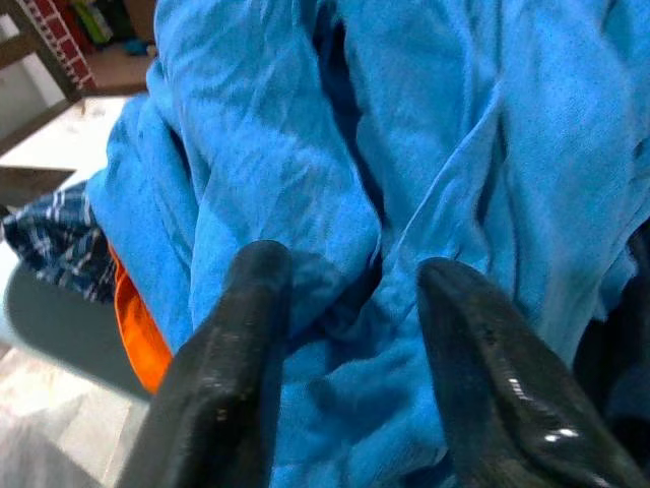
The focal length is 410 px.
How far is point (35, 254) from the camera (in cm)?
20.0
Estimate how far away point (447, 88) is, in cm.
11.7
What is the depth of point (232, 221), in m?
0.128
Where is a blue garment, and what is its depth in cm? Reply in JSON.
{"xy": [502, 160], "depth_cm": 11.5}
